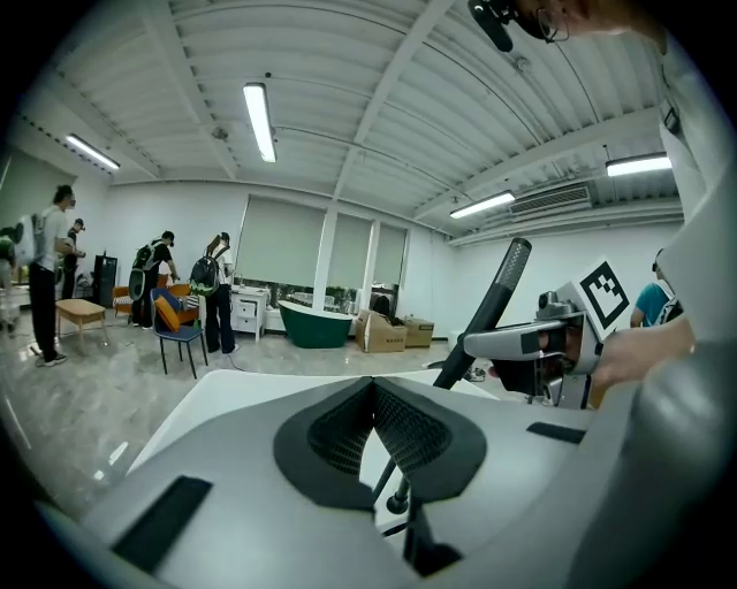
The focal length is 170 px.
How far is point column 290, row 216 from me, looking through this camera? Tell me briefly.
Looks like 291 centimetres.
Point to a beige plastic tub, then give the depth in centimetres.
I can't spot any beige plastic tub.
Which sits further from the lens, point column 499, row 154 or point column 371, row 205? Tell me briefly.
Point column 371, row 205 is the more distant one.
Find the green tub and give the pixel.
column 314, row 323
